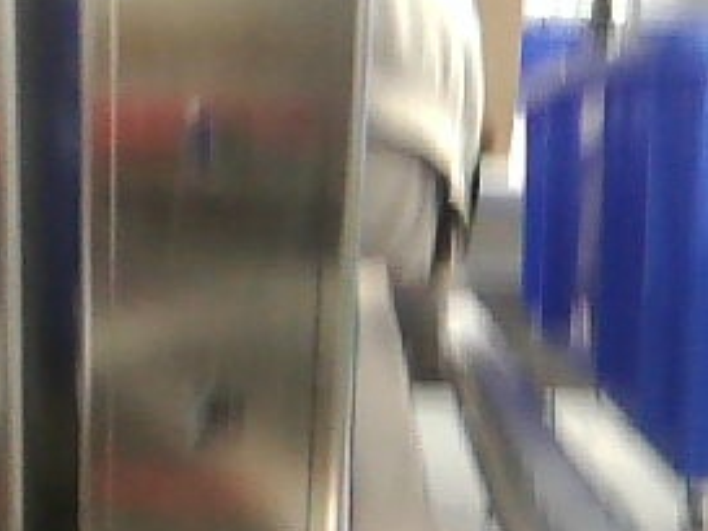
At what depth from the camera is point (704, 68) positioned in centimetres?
46.0

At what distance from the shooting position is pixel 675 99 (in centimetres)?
47.8

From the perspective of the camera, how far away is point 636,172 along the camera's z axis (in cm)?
50.5

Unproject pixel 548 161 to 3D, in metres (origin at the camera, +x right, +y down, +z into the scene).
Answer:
(0.117, -0.062, 0.770)

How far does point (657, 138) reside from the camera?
1.610 feet

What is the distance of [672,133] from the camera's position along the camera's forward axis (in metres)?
0.48

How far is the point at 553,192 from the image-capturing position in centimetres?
73.1

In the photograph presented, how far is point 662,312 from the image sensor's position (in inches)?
19.23

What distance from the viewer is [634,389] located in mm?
561

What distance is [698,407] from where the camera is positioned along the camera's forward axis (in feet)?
1.70
